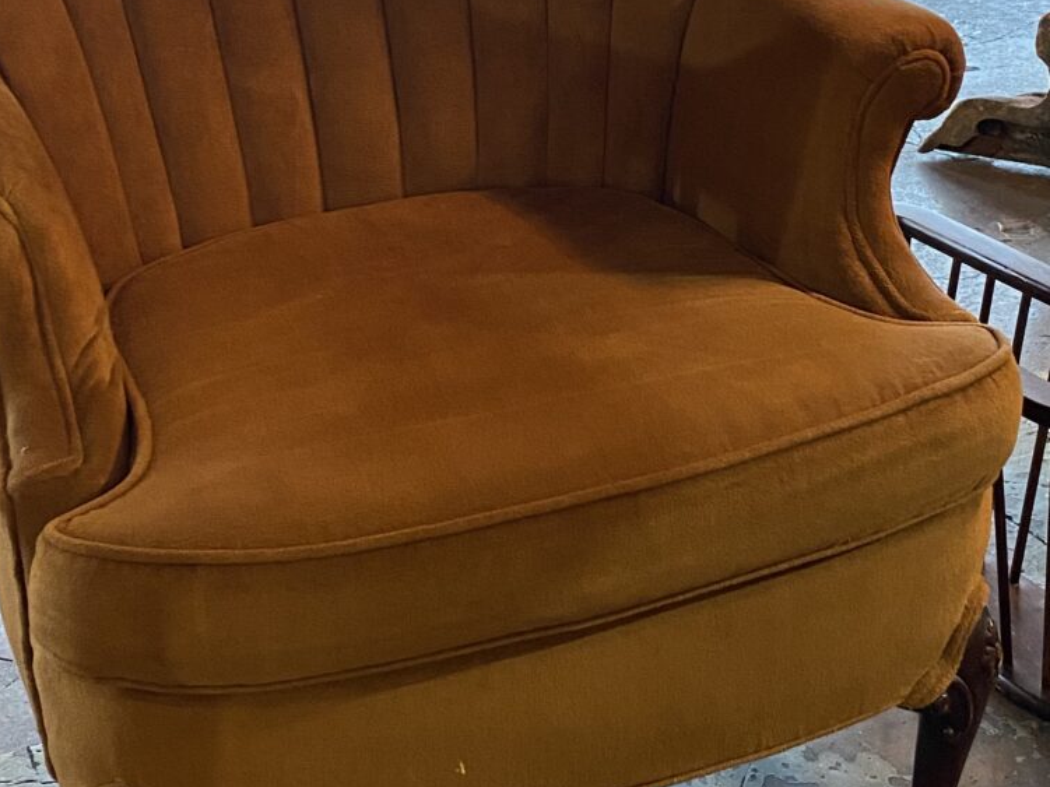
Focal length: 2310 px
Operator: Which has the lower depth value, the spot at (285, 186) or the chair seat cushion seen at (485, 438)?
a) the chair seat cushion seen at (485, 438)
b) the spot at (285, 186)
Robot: a
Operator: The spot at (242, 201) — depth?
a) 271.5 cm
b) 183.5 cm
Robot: b
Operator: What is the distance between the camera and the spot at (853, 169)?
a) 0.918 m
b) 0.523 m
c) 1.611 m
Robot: c
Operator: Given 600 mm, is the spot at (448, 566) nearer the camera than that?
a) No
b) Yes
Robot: a
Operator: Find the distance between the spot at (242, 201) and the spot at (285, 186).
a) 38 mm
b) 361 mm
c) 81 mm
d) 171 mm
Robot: a
